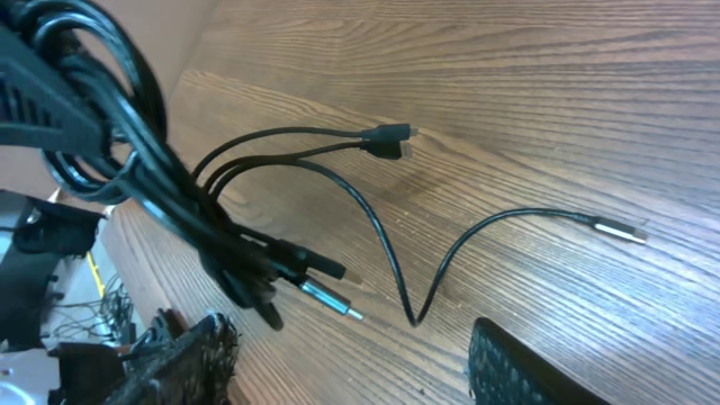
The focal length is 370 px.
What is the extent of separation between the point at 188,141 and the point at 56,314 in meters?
3.067

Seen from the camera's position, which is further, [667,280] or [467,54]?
[467,54]

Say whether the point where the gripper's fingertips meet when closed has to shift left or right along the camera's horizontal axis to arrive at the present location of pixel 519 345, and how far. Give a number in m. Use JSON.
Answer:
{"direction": "right", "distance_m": 0.034}

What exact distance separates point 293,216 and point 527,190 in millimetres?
265

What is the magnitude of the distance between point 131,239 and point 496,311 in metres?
0.695

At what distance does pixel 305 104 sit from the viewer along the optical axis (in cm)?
50.0

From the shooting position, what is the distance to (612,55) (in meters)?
0.283

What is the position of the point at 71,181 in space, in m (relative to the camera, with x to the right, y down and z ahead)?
(-0.110, -0.007, 0.139)

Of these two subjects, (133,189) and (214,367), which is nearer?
(214,367)

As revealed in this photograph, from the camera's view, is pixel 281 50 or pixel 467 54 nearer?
pixel 467 54

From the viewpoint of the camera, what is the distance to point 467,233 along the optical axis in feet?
1.006

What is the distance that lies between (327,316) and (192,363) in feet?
1.031

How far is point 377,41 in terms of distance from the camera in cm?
45.2

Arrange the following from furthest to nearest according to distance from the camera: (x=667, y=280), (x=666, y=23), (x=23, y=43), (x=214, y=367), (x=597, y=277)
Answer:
(x=666, y=23)
(x=597, y=277)
(x=667, y=280)
(x=23, y=43)
(x=214, y=367)

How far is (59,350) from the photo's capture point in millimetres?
333

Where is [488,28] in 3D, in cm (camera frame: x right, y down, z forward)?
(13.0, -17.0, 35.9)

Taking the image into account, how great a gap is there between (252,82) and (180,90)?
27.2cm

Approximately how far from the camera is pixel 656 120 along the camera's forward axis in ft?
0.830

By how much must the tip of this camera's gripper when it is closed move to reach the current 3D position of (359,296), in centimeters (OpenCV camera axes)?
(0.2, 5.8, 26.1)

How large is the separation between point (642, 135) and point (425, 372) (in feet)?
0.786

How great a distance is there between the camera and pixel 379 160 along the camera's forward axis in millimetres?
391

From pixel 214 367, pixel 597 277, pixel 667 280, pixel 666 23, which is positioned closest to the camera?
pixel 214 367

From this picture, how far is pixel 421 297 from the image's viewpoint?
0.317 meters

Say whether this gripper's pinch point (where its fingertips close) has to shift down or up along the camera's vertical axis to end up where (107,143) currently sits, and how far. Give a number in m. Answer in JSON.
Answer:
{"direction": "up", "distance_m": 0.054}

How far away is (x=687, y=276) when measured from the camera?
8.65 inches

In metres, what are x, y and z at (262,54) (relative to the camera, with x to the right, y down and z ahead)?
(-0.159, -0.247, 0.615)

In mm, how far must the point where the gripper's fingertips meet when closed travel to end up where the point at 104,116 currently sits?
109
